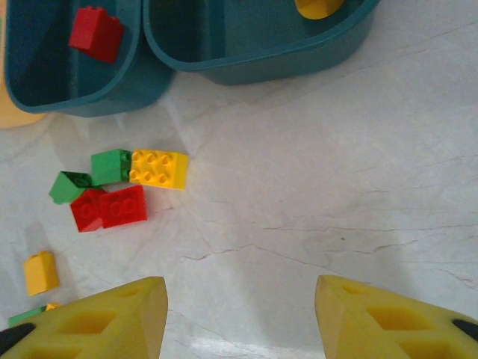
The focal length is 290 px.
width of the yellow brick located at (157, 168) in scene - 0.03 m
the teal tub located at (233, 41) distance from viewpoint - 0.25 m
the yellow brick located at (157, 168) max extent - 0.05 m
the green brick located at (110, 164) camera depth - 0.28 m
